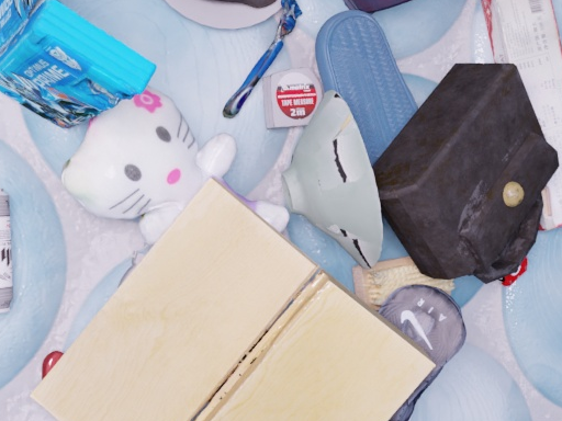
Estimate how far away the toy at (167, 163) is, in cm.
93.1
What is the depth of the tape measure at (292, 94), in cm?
102.0
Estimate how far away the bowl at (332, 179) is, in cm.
95.7
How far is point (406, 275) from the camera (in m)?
1.039
